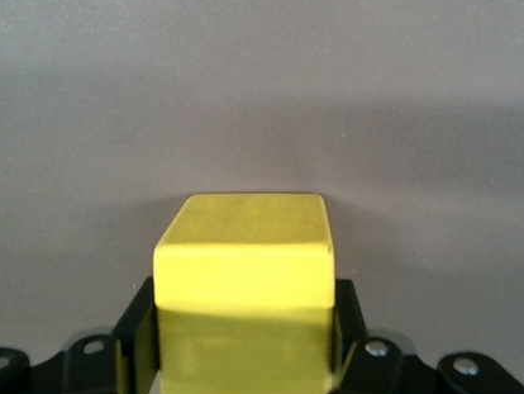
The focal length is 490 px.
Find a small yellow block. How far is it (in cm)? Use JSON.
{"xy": [243, 311], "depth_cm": 13.4}
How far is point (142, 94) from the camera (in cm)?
17.2
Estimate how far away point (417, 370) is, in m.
0.114
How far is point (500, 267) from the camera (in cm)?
18.1
